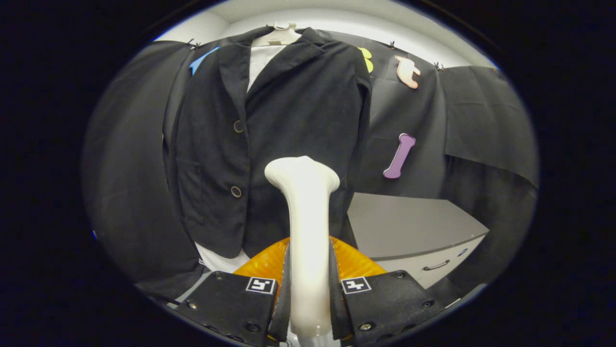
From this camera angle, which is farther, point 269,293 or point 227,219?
point 227,219

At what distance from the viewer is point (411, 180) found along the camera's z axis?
0.832 meters

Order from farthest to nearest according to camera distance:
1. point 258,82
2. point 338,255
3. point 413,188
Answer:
point 413,188 → point 258,82 → point 338,255

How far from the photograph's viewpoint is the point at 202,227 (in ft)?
0.894

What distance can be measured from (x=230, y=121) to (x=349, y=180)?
0.823 ft

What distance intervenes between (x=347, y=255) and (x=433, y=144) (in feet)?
3.264

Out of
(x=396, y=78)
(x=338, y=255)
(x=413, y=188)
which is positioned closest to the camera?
(x=338, y=255)

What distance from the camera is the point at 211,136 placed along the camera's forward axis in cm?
23.5

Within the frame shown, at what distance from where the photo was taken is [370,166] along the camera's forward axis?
2.499 ft

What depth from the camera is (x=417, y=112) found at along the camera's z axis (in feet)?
2.184

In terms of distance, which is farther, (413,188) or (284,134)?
(413,188)

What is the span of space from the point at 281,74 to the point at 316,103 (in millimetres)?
89

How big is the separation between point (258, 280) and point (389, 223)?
34.6 centimetres

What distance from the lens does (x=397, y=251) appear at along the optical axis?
0.767 ft

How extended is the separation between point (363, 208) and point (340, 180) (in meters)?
0.183

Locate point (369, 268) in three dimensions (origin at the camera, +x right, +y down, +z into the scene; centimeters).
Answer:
(3.8, 6.6, 8.2)

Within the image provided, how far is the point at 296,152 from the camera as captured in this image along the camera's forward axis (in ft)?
0.826

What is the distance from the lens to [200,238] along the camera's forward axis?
10.97 inches

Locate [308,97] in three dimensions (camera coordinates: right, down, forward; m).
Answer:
(-0.006, -0.160, 0.233)

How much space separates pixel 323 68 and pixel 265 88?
0.117 m

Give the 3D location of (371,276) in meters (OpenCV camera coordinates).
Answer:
(0.033, 0.061, 0.067)

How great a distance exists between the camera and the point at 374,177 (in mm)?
792

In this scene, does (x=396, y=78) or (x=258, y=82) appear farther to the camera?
(x=396, y=78)
